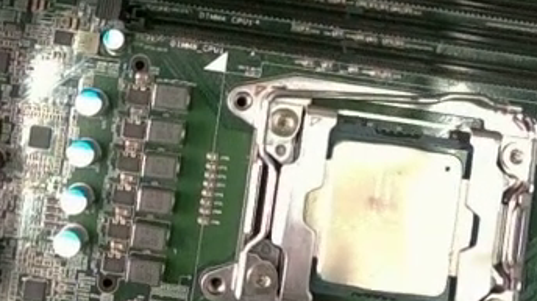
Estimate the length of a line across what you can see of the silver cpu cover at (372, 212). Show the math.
Real size ≈ 8.3 cm
Edges: (247, 197), (526, 232)
Size in the image = sqrt((526 - 247)^2 + (232 - 197)^2) = 281 px
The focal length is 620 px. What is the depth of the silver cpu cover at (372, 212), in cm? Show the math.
Distance = focal length * real size / size in the image = 620 * 8.3 / 281 = 18.3 cm
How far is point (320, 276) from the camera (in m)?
0.18
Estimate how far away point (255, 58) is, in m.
0.19
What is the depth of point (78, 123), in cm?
18.7
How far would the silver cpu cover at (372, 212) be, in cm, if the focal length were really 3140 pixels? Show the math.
Distance = focal length * real size / size in the image = 3140 * 8.3 / 281 = 92.7 cm
